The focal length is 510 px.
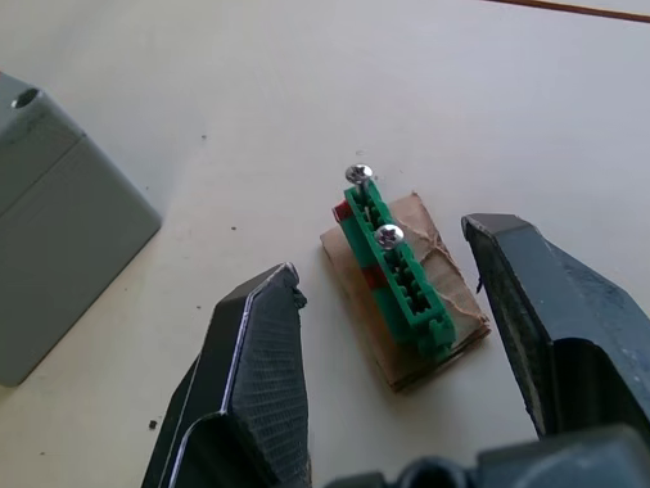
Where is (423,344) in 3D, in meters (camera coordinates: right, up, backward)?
(0.020, -0.021, -0.103)

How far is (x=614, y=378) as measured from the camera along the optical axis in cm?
5.8

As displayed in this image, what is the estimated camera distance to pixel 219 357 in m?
0.072

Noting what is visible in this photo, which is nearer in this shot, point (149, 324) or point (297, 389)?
point (297, 389)

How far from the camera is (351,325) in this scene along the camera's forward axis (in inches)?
4.82

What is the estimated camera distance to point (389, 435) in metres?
0.106

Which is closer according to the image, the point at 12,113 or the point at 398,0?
the point at 12,113

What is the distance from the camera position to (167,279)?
148mm

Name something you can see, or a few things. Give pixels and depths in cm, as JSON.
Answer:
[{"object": "green screw holder", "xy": [392, 275], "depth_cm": 10.4}]

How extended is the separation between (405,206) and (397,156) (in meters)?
0.021

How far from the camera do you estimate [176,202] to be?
0.162 m

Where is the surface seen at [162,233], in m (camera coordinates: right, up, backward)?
(-0.050, 0.003, -0.157)

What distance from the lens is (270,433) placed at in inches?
2.85

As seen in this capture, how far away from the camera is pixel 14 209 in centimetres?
11.9

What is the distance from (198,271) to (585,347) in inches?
4.30

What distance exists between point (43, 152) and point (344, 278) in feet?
0.255
